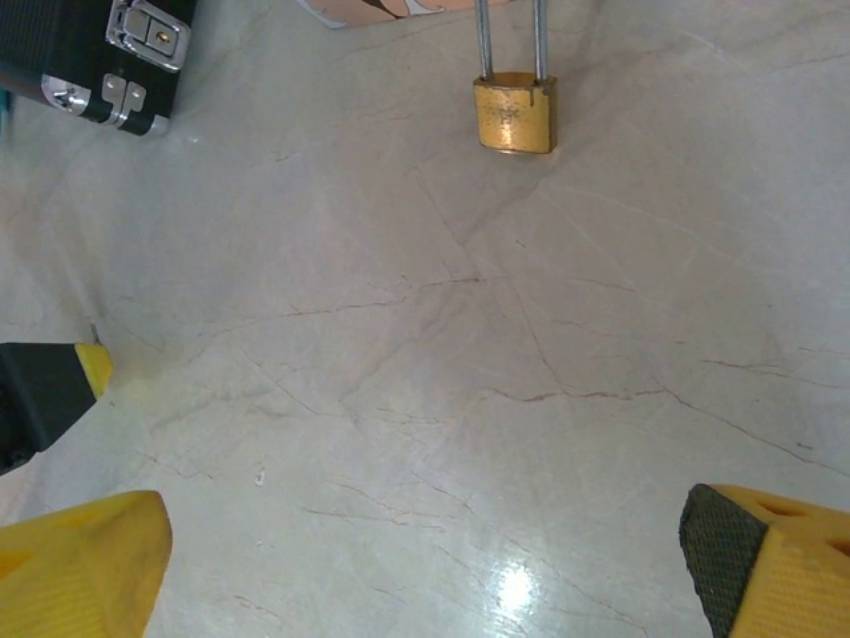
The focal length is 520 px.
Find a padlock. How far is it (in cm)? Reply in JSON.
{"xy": [514, 113], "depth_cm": 18.7}
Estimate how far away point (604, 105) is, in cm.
19.2
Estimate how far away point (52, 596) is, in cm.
6.6
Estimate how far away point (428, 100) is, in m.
0.227
